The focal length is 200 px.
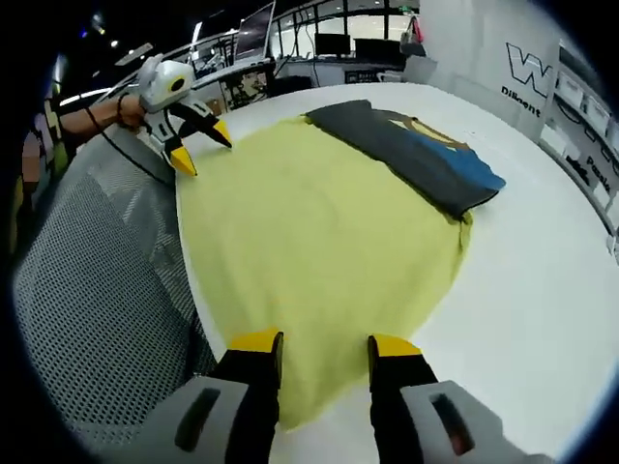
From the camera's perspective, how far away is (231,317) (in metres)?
0.13

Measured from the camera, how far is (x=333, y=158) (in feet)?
0.78

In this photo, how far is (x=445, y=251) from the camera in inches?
5.92

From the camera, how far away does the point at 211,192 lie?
0.21 meters

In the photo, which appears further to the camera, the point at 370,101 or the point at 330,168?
the point at 370,101

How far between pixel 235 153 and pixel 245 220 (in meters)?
0.15

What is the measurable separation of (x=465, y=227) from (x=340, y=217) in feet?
0.41

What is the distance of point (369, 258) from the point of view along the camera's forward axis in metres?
0.15

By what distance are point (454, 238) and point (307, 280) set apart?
0.445 feet

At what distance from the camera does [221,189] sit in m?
0.22

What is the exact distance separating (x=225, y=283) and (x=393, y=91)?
73.4 centimetres

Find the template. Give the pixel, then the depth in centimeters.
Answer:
(319,251), 15.9 centimeters

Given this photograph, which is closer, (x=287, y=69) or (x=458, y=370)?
(x=458, y=370)

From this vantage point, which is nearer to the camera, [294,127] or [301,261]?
[301,261]

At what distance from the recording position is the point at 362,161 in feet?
0.76

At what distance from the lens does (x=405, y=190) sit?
7.77 inches

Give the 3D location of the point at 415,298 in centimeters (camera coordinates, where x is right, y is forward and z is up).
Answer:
(6.6, 12.9, -4.0)

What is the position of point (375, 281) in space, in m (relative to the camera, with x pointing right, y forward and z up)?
(0.039, 0.141, -0.029)
